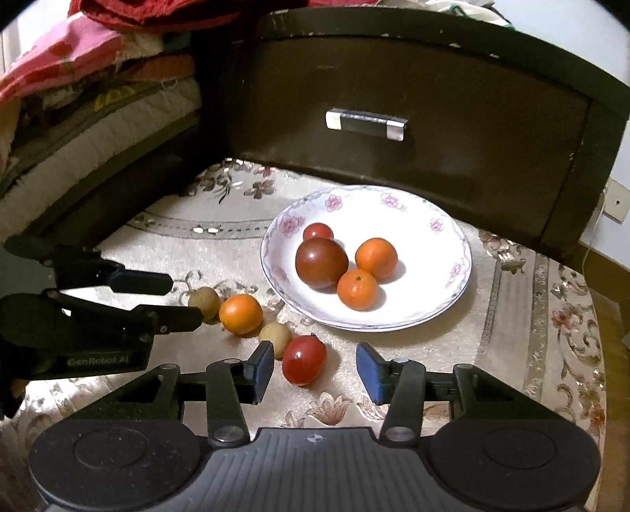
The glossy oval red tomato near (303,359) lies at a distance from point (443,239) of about 0.173 m.
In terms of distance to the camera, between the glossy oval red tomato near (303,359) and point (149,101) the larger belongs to point (149,101).
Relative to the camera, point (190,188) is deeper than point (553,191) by 0.170 m.
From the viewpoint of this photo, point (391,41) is 0.210 m away.
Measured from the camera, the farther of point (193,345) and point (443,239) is point (443,239).
